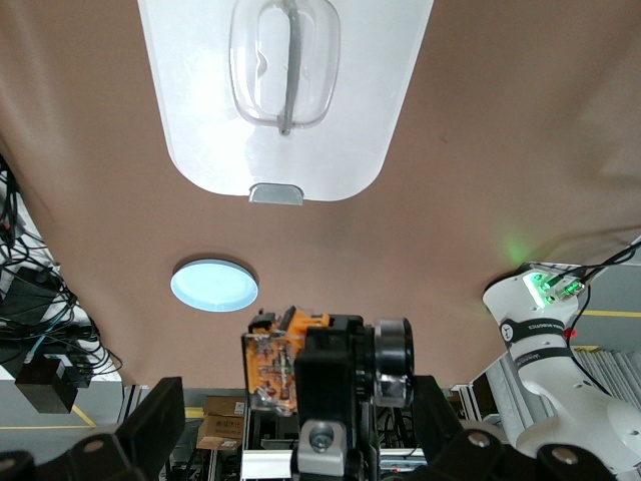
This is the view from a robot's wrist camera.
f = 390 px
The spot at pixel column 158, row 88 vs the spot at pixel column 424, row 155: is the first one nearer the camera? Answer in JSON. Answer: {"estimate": true}
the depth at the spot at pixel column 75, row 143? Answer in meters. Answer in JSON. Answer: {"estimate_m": 0.572}
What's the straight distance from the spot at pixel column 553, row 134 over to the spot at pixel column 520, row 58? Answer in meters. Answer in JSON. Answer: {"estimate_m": 0.155}
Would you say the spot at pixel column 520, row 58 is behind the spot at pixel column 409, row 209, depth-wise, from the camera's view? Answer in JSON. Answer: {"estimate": false}
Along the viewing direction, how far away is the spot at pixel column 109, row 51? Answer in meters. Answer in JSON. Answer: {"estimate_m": 0.476}
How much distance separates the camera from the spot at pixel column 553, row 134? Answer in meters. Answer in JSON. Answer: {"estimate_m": 0.603}
